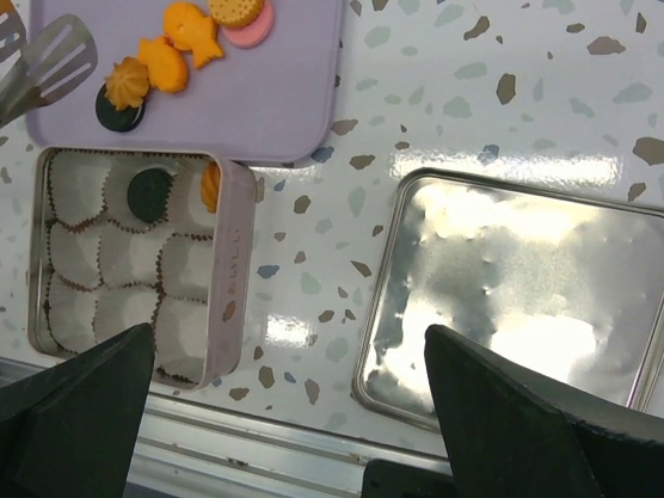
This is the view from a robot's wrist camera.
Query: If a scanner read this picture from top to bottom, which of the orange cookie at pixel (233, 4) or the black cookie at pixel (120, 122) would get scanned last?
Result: the black cookie
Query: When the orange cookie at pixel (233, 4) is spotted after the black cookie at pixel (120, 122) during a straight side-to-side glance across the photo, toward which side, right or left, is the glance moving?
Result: right
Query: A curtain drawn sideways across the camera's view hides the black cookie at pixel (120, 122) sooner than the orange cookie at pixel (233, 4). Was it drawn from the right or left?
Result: left
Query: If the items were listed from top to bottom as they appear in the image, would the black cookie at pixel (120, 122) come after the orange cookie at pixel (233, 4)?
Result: yes
